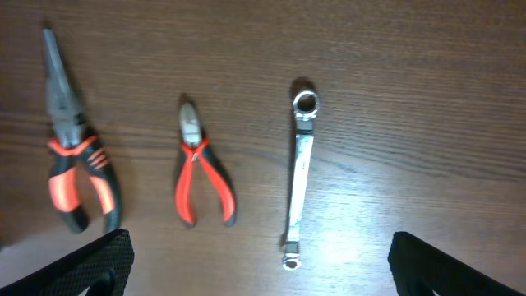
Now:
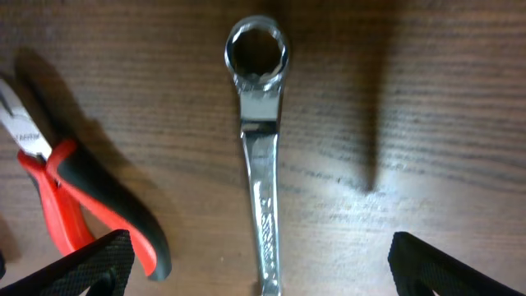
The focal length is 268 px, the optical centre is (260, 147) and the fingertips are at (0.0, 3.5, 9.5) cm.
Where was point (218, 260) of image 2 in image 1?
[263, 215]
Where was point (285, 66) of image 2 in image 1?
[316, 108]
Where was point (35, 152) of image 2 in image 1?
[190, 142]
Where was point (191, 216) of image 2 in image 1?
[254, 185]
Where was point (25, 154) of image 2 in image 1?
[184, 142]
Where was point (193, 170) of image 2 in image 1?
[263, 156]
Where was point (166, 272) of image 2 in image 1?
[233, 221]
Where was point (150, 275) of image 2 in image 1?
[225, 222]
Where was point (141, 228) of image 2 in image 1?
[230, 191]
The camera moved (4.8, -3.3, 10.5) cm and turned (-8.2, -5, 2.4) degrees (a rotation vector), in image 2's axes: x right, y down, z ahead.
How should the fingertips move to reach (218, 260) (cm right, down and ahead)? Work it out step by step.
In image 1: (263, 215)
Lens distortion: small
Corrected for the turn = (263, 215) rotated by (8.2, 5, -2.4) degrees = (288, 175)
Disparity in y = 175 - 260 = -85 px
Pixels from centre = 175 - 147 = 28 px
Depth = (focal length × move down - pixels from centre × move ahead) / disparity = (268 × (-3.3) - 28 × 10.5) / (-85) = (-884.4 - 294) / (-85) = -1178.4 / (-85) = 13.9 cm
Right of the camera = (x - centre x) × depth / focal length = (218 - 260) × 13.9 / 268 = -2.2 cm
Down from the camera = (y - centre y) × depth / focal length = (260 - 147) × 13.9 / 268 = 5.9 cm
From the fingertips = (right, down, depth) - fingertips = (-2.2, 5.9, 13.9) - (0.0, 3.5, 9.5) = (-2.2, 2.4, 4.4) cm
Between the fingers? no
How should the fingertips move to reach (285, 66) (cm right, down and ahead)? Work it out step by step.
In image 1: (316, 108)
Lens distortion: small
Corrected for the turn = (316, 108) rotated by (8.2, 5, -2.4) degrees = (341, 63)
Disparity in x = 341 - 285 = 56 px
Pixels from centre = 341 - 260 = 81 px
Depth = (focal length × move right - pixels from centre × move ahead) / disparity = (268 × 4.8 - 81 × 10.5) / 56 = (1286.4 - 850.5) / 56 = 435.9 / 56 = 7.8 cm
Right of the camera = (x - centre x) × depth / focal length = (285 - 260) × 7.8 / 268 = 0.7 cm
Down from the camera = (y - centre y) × depth / focal length = (66 - 147) × 7.8 / 268 = -2.4 cm
From the fingertips = (right, down, depth) - fingertips = (0.7, -2.4, 7.8) - (0.0, 3.5, 9.5) = (0.7, -5.9, -1.7) cm
Between the fingers? no
